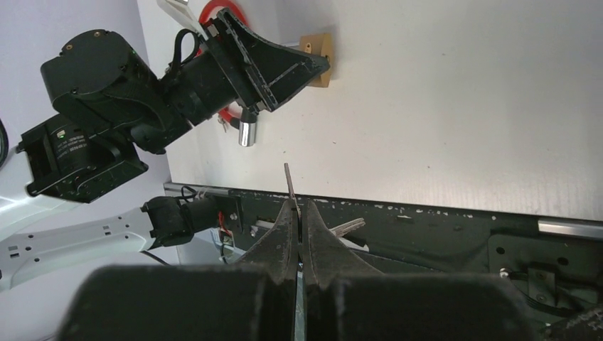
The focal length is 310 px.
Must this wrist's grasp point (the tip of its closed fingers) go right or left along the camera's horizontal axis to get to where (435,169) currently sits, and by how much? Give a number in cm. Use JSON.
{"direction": "right", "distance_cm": 12.7}

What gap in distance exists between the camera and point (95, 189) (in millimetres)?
288

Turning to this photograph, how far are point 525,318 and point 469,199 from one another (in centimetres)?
27.4

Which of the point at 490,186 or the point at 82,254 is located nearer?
the point at 490,186

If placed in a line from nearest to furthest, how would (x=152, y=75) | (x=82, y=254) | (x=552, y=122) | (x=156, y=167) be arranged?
(x=552, y=122) < (x=152, y=75) < (x=82, y=254) < (x=156, y=167)

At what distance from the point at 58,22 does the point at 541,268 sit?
38.29 inches

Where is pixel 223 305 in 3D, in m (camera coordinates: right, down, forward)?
(-0.008, 0.014, 0.031)

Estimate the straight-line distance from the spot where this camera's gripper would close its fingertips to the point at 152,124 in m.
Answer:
0.188

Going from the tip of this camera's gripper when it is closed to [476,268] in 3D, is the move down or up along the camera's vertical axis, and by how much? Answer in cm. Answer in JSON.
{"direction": "down", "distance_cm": 7.2}

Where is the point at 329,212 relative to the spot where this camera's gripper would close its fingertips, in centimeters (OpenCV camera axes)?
(3.5, 3.7, 25.3)

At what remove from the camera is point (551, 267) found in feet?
0.757

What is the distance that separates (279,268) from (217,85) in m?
0.255

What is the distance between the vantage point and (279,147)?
456 millimetres

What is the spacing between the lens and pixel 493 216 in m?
0.262

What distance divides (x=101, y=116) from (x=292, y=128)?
237mm

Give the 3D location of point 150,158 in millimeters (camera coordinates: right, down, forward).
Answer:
(-423, -33, 840)

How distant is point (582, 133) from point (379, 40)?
0.609 feet

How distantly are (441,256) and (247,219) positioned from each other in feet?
1.165

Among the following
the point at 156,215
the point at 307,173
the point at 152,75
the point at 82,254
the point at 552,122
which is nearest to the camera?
the point at 552,122

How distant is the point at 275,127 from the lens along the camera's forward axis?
45.5 centimetres

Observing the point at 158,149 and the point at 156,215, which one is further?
the point at 156,215

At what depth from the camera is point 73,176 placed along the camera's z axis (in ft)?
0.876

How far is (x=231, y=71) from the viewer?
279mm

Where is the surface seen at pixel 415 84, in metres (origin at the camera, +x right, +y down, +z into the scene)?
(0.105, -0.081, 0.289)

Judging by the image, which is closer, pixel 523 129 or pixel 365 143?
pixel 523 129

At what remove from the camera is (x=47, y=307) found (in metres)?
0.696

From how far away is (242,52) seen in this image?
279 millimetres
